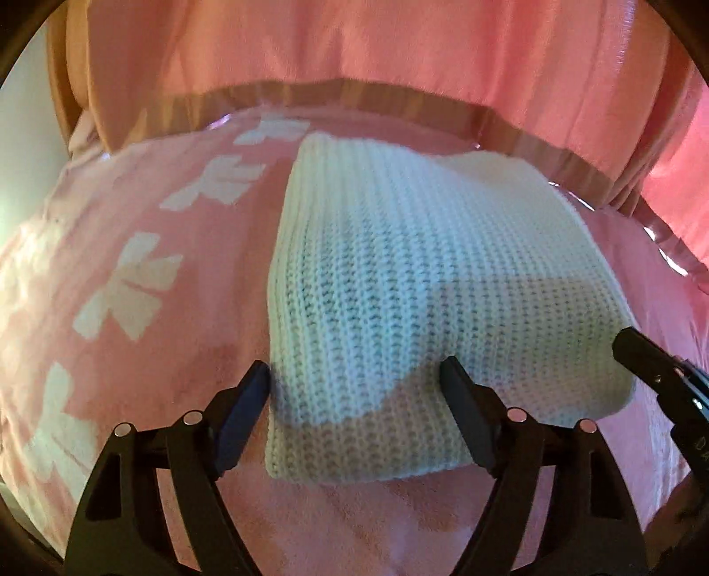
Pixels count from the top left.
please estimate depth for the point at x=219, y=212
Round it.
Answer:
Estimated at 9 in.
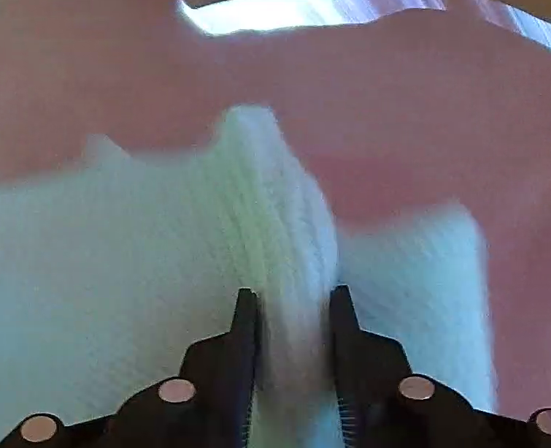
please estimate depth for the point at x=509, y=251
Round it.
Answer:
Estimated at 6 in.
